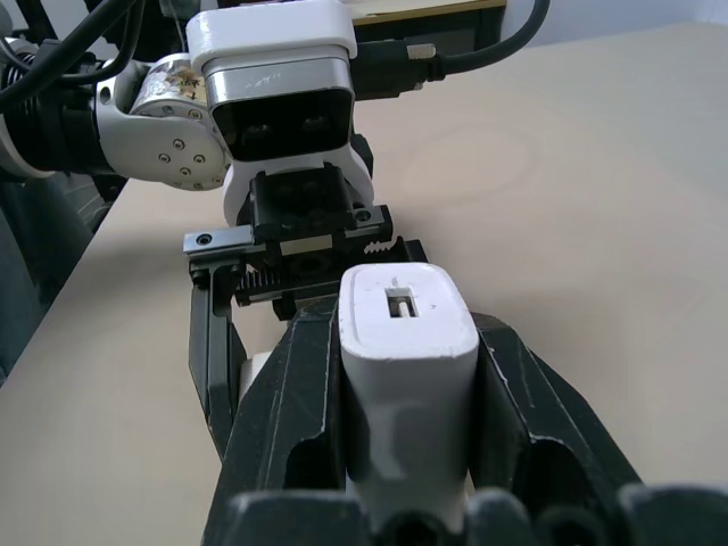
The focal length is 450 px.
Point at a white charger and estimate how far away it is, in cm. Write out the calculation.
Position in the image: (407, 334)
Endpoints: (354, 397), (470, 397)
Apparent size = 470 - 354 = 116 px
Actual size ≈ 1.8 cm
Depth = focal length · actual size / apparent size = 450 · 1.8 / 116 = 7.0 cm
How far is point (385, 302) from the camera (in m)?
0.079
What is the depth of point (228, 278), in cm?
16.3
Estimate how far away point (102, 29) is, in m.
0.135
